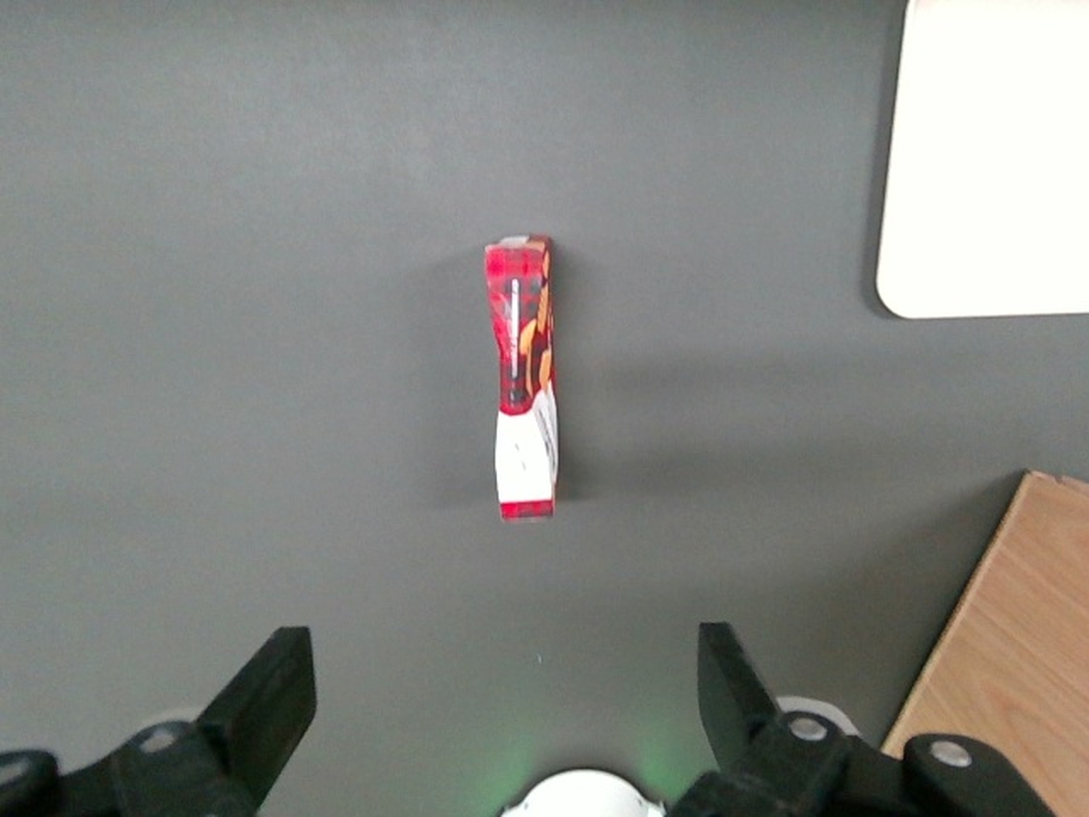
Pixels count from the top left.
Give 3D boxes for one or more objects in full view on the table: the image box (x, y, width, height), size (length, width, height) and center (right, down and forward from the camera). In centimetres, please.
1. red white snack packet: [485, 235, 73, 284]; [21.2, 4.9, 9.7]; [-1.6, -3.0, 53.8] cm

